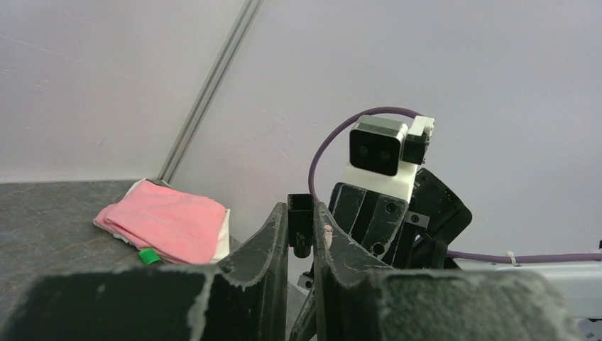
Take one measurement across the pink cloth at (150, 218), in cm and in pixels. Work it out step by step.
Real span ≈ 21.4 cm
Edges: (107, 206), (217, 237)
Apparent span = √((217 - 107)² + (237 - 206)²) = 114 px
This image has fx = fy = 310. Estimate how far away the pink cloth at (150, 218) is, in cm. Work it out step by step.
Distance = focal length · real span / apparent span = 310 · 21.4 / 114 = 58.2 cm
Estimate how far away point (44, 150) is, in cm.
57.1
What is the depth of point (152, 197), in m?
0.665
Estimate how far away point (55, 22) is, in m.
0.482
